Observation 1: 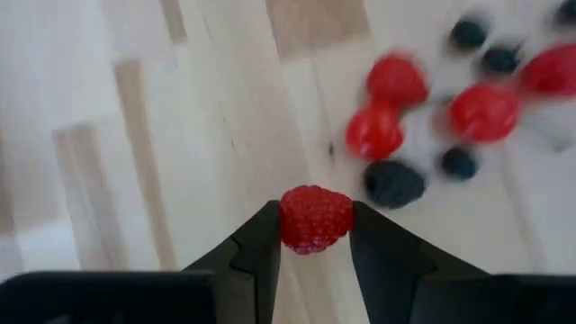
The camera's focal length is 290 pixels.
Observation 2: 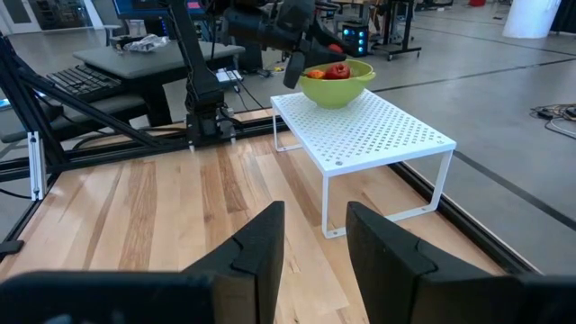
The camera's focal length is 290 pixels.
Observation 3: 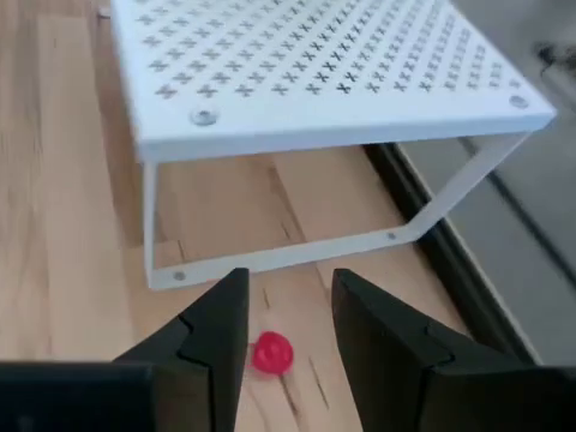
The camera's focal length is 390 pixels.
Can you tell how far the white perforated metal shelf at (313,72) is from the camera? 183 mm
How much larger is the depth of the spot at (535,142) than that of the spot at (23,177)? 2065 mm
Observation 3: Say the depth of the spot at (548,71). 2899 mm
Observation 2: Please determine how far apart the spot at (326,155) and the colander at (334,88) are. 149 mm
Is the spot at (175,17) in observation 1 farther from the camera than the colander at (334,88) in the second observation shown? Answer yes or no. no
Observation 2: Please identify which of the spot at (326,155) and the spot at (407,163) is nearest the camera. the spot at (326,155)
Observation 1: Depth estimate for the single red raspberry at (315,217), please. 88 mm
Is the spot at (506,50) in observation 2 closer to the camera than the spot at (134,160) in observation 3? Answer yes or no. no
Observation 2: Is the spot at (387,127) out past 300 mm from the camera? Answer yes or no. yes
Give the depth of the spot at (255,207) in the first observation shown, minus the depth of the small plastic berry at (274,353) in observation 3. -91 mm
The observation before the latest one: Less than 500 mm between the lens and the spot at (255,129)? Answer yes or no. no
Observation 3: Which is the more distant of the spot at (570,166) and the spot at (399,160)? the spot at (570,166)
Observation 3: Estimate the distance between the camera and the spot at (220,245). 272 mm
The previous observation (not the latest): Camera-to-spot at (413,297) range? 59 mm
